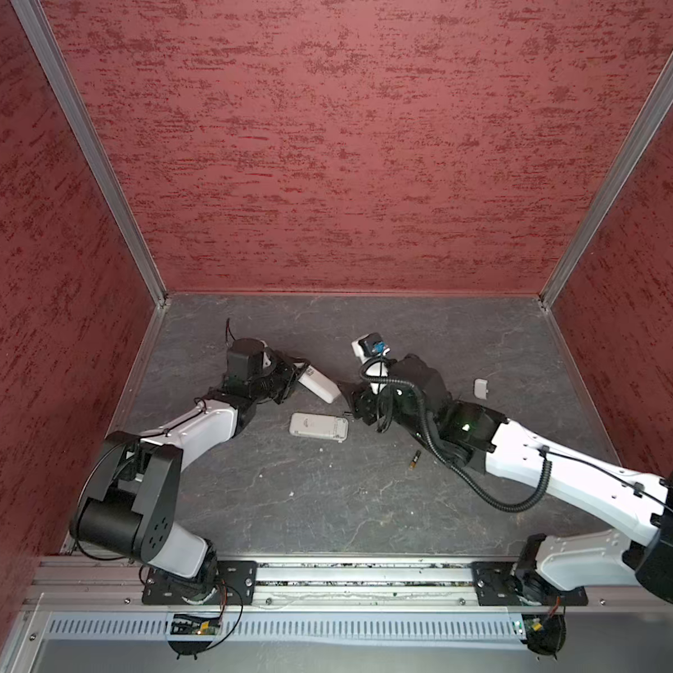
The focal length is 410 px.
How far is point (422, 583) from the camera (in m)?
0.762
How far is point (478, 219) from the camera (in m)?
1.070
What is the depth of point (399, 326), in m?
1.169
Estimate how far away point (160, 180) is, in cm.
98.8
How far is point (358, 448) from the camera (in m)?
0.932
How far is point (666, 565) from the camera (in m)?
0.430
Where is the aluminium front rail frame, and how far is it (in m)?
(62, 584), 0.765 m
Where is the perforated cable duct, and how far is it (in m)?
(55, 623), 0.714 m
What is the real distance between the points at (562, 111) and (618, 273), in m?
0.401
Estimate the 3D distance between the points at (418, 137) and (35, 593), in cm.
117.4
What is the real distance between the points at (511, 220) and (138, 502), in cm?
104.0
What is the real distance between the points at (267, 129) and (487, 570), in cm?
99.9
